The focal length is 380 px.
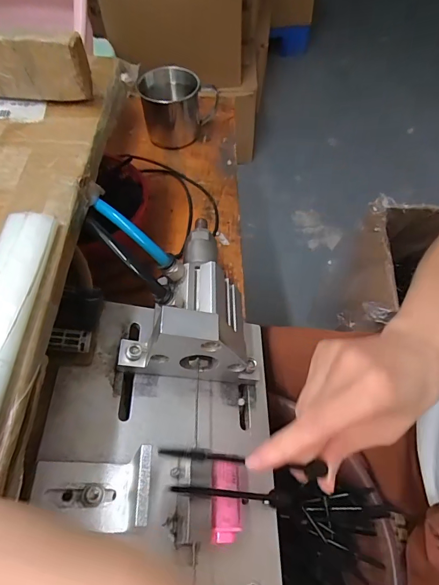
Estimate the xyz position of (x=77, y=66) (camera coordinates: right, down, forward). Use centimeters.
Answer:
(-10.0, -15.9, 26.5)

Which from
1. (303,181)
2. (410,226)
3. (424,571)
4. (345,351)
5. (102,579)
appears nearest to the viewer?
(102,579)

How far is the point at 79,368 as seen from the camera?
0.266 metres

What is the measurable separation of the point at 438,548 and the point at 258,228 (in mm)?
1233

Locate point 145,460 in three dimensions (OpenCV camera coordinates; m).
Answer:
(-0.038, 0.086, 0.193)

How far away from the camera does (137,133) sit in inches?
19.82

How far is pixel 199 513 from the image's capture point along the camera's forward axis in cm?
21.3

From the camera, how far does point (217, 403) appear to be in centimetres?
28.7

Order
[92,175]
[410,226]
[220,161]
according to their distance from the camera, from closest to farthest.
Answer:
[92,175]
[220,161]
[410,226]

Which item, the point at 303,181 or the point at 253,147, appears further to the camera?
the point at 303,181

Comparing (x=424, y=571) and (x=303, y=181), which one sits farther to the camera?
(x=303, y=181)

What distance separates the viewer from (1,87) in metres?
0.280

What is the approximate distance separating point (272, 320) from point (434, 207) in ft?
2.931

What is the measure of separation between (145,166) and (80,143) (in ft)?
0.660

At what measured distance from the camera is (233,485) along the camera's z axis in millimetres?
236

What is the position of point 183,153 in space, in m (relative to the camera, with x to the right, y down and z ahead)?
(-0.047, -0.179, 0.487)

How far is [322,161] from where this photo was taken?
1.751 meters

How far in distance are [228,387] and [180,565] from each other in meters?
0.117

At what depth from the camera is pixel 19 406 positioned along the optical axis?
0.170 m

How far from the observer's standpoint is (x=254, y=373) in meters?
0.294

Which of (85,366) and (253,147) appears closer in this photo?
(85,366)

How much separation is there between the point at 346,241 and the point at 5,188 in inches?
31.37

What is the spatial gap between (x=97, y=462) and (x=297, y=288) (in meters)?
1.396
